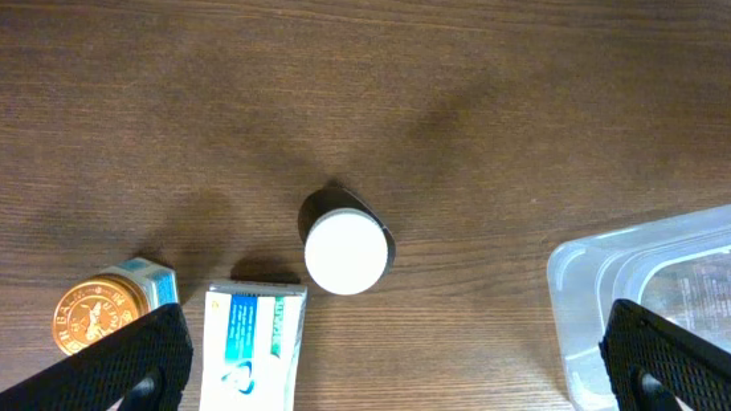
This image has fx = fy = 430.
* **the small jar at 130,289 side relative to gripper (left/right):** left
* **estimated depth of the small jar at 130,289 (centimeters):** 20.3
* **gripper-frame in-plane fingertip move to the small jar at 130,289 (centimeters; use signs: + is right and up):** [-12.9, -6.7]
